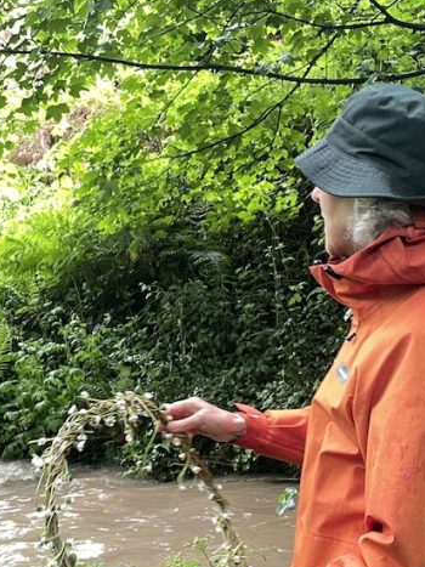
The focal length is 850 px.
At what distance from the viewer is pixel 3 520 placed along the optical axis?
7028 mm

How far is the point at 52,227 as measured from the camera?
10.3 meters

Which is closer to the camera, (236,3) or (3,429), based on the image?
(236,3)

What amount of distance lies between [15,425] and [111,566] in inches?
147

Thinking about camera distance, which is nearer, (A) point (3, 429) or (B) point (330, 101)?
(B) point (330, 101)

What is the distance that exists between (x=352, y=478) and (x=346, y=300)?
1.14 ft

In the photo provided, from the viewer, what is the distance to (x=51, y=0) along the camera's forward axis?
3861 millimetres

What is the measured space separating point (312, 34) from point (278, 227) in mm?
3801

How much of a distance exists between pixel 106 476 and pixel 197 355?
1.62 m

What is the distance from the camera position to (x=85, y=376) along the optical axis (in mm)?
9308

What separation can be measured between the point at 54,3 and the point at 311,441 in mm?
2843

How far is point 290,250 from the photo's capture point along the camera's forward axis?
9343mm

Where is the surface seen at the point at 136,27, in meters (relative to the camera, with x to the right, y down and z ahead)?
(-0.47, -1.59, 5.61)

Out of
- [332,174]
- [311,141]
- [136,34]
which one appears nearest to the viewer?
[332,174]

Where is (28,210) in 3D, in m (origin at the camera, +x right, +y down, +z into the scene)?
(-2.53, -0.98, 12.17)

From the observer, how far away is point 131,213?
7.88m

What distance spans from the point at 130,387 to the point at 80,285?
232cm

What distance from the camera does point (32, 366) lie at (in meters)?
9.47

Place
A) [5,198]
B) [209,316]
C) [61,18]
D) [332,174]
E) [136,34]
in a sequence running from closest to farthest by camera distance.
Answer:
1. [332,174]
2. [61,18]
3. [136,34]
4. [209,316]
5. [5,198]

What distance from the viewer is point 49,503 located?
76.3 inches

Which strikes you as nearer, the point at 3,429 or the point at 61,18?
the point at 61,18

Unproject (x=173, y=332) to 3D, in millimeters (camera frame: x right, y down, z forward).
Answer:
(-423, 536, 9284)

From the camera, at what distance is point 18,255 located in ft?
34.3
